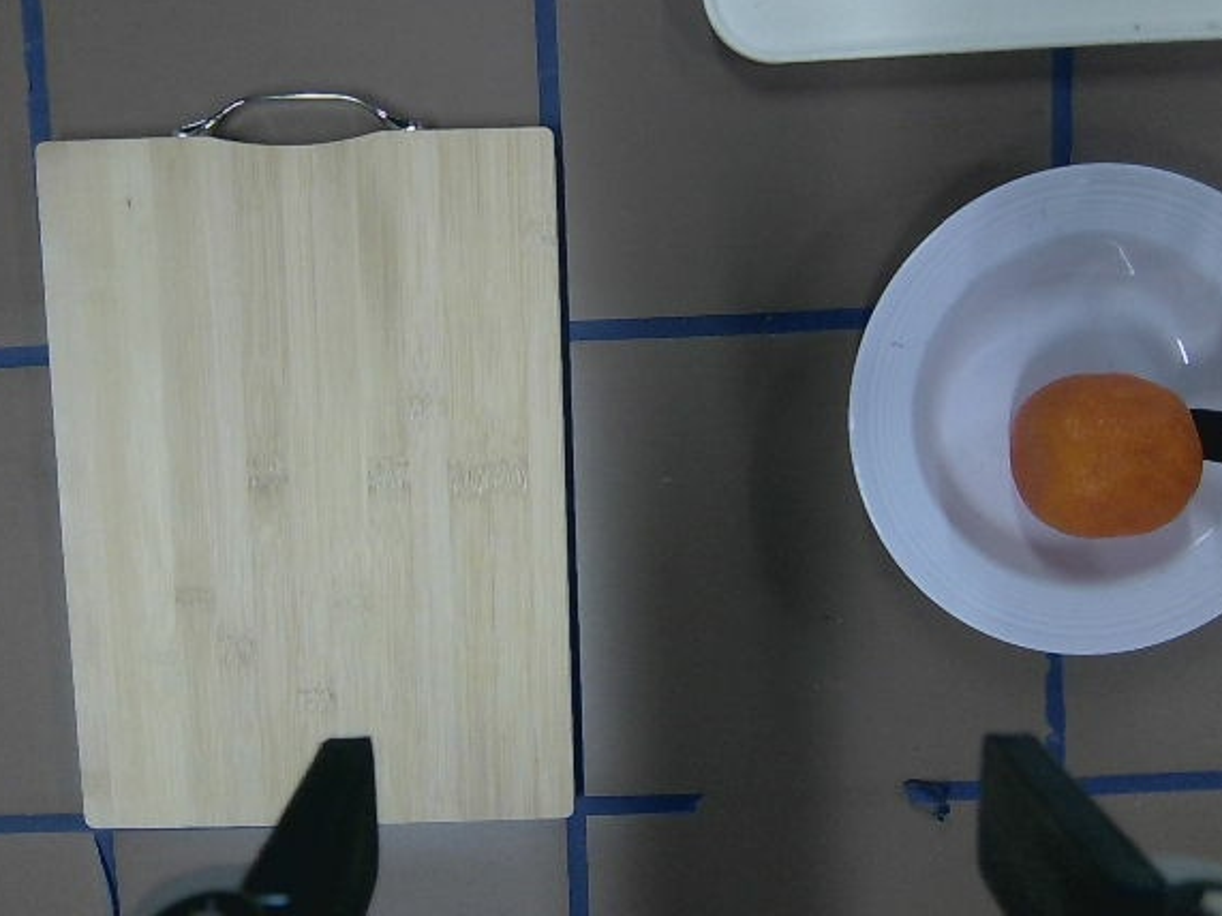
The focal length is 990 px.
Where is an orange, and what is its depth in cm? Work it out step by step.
Pixel: (1107, 461)
Edges: (1106, 373), (1106, 536)
Apparent size = 536 - 373 = 163 px
True size ≈ 7.0 cm
Depth = focal length · true size / apparent size = 990 · 7.0 / 163 = 42.5 cm
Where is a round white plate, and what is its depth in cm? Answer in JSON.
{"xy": [1092, 264], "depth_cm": 45.5}
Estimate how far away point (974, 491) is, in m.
0.47
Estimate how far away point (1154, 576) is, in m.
0.47
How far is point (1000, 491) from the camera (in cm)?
47.5
